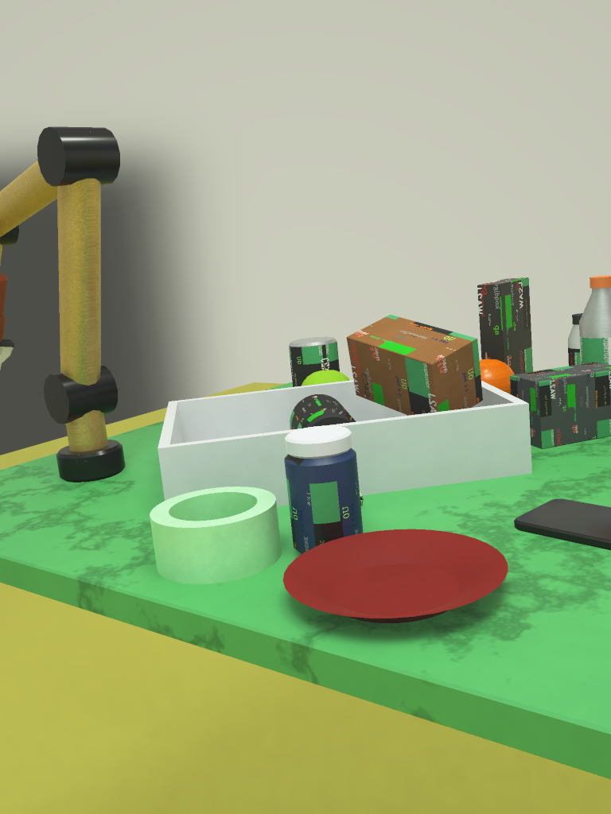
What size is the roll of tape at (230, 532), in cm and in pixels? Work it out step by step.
True size: about 10.5 cm
Opposite edges: (153, 544), (278, 526)
Size in pixels = sqrt((278 - 153)^2 + (544 - 526)^2) = 126 px
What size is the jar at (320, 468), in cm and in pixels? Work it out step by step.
True size: about 9.7 cm
Opposite edges: (316, 426), (329, 540)
Size in pixels = sqrt((329 - 316)^2 + (540 - 426)^2) = 115 px
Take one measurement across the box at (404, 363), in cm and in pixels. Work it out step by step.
True size: about 14.9 cm
Opposite edges: (352, 370), (478, 355)
Size in pixels = sqrt((478 - 352)^2 + (370 - 355)^2) = 127 px
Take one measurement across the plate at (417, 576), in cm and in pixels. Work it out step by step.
True size: about 16.0 cm
Opposite edges: (284, 576), (505, 576)
Size in pixels = 505 - 284 = 221 px
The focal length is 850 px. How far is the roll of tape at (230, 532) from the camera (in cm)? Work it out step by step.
Distance = focal length * true size / size in pixels = 850 * 10.5 / 126 = 70.8 cm
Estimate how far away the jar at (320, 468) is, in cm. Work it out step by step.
Distance = focal length * true size / size in pixels = 850 * 9.7 / 115 = 71.7 cm
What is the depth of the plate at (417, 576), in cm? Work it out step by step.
Distance = focal length * true size / size in pixels = 850 * 16.0 / 221 = 61.5 cm
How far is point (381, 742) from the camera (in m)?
2.018
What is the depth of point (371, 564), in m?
0.672
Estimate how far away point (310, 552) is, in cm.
67.3
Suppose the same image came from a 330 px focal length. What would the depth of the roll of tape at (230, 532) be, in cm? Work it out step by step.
Distance = focal length * true size / size in pixels = 330 * 10.5 / 126 = 27.5 cm
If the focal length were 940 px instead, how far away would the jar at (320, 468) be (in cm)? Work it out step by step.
Distance = focal length * true size / size in pixels = 940 * 9.7 / 115 = 79.3 cm
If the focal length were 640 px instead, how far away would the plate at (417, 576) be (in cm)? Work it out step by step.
Distance = focal length * true size / size in pixels = 640 * 16.0 / 221 = 46.3 cm
